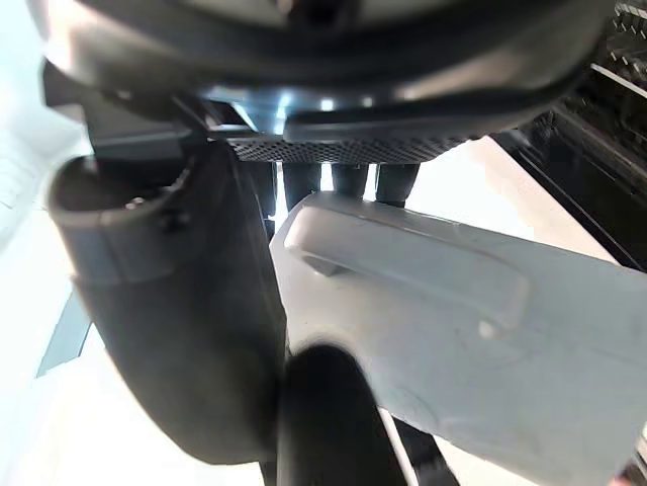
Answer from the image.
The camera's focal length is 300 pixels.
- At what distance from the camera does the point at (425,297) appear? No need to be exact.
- 8 cm
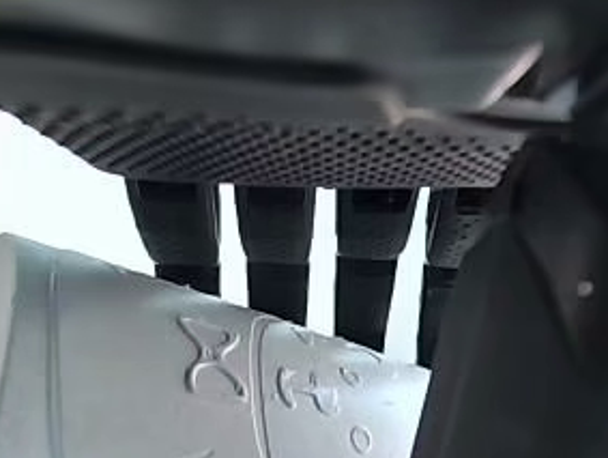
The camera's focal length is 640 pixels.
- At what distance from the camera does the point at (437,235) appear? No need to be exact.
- 12 cm
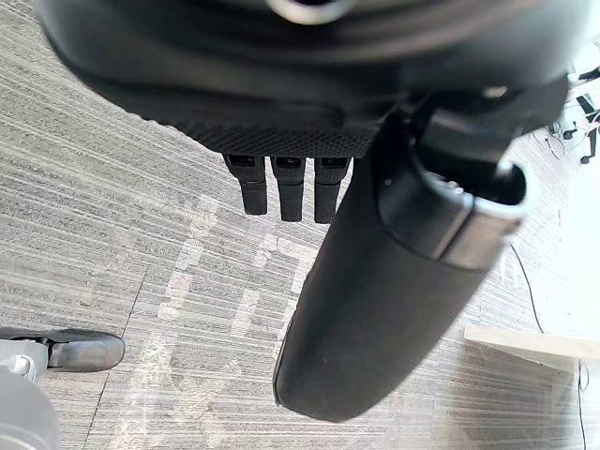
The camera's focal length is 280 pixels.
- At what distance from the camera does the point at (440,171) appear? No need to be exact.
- 5 cm
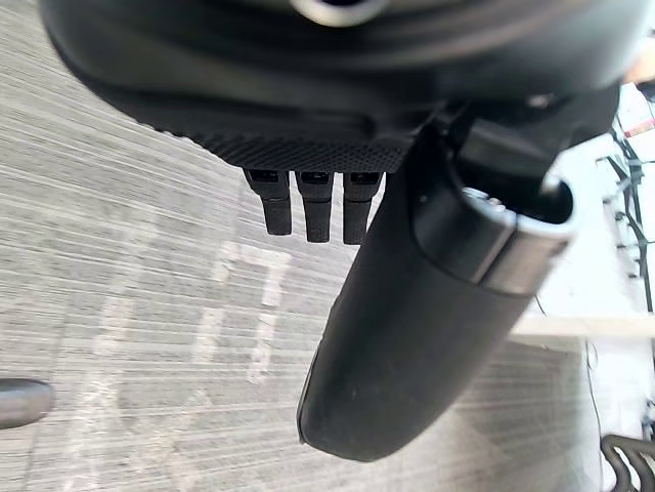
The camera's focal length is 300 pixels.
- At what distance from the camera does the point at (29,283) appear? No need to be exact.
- 46 cm
